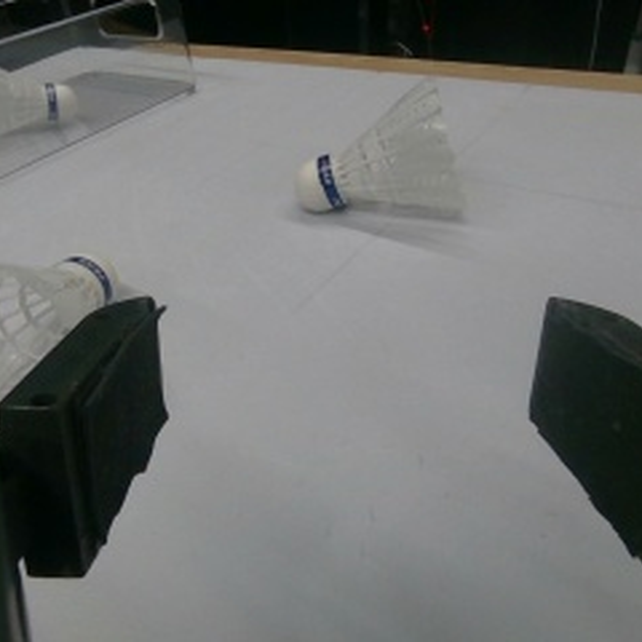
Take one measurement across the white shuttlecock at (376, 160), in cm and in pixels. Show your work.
Actual size: about 7.2 cm
Endpoints: (299, 179), (447, 144)
Size in pixels = sqrt((447 - 299)^2 + (179 - 144)^2) = 152 px
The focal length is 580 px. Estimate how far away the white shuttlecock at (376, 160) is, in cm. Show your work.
Depth = focal length * actual size / size in pixels = 580 * 7.2 / 152 = 27.5 cm
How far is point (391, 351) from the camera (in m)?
0.207
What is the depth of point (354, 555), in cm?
14.9
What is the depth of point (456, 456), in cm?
16.8
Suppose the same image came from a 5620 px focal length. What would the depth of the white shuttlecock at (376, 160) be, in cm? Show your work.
Depth = focal length * actual size / size in pixels = 5620 * 7.2 / 152 = 266.2 cm
